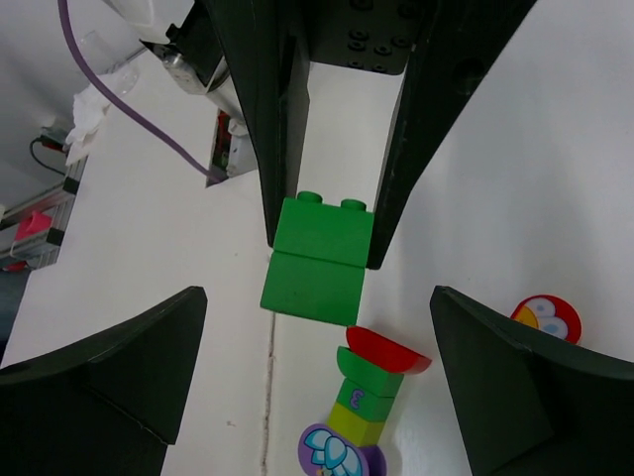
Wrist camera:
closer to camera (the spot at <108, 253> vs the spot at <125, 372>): The spot at <125, 372>
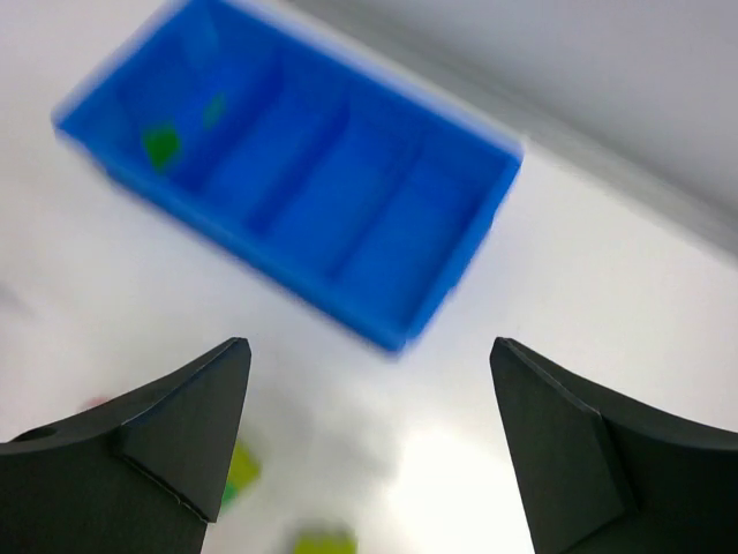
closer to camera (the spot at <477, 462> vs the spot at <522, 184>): The spot at <477, 462>
